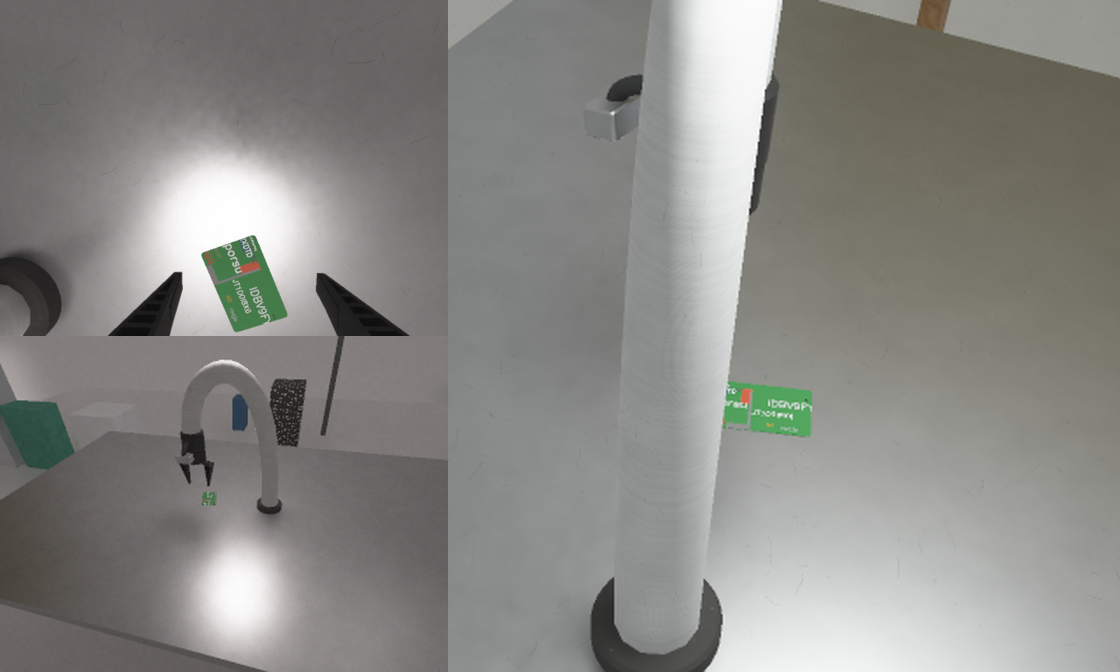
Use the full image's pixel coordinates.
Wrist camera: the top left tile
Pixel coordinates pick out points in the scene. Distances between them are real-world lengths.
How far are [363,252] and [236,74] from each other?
18.9cm

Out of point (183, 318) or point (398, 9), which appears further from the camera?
point (183, 318)

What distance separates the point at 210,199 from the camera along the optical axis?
23.4 centimetres

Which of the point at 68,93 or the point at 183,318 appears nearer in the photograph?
the point at 68,93

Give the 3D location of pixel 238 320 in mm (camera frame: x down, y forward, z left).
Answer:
(145, 248, -14)

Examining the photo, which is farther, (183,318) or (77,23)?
(183,318)

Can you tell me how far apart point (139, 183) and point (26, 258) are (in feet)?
0.461

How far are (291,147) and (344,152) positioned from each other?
4.4 centimetres

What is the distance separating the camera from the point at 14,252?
0.257 metres

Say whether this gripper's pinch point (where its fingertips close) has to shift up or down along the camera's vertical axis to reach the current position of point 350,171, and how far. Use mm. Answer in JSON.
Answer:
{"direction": "up", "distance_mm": 55}

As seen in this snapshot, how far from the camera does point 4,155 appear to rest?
24.2cm

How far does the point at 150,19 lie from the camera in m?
0.215

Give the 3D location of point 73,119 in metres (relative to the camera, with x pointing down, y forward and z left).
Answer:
(-0.043, 0.232, 0.133)

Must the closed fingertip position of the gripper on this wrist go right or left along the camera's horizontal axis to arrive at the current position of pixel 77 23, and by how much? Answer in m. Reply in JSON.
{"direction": "left", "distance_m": 0.136}

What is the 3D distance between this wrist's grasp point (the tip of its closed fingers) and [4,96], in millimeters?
262

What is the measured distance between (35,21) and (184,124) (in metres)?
0.154

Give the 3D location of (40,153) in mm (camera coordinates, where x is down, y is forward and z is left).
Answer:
(-13, 240, 168)

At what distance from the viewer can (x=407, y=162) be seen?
216 mm

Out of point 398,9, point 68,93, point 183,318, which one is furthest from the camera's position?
point 183,318

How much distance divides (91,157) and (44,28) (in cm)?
11.4

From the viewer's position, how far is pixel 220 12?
0.210m

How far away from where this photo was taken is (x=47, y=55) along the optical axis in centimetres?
22.6

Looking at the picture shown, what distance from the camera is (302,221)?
230 mm

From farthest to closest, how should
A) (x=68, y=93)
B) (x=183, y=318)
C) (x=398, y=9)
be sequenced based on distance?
(x=183, y=318) > (x=68, y=93) > (x=398, y=9)

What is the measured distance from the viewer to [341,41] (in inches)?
8.14

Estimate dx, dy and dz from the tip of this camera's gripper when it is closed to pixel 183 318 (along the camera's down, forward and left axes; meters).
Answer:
(0.088, 0.120, 0.052)

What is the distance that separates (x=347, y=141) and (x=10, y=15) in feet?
0.995
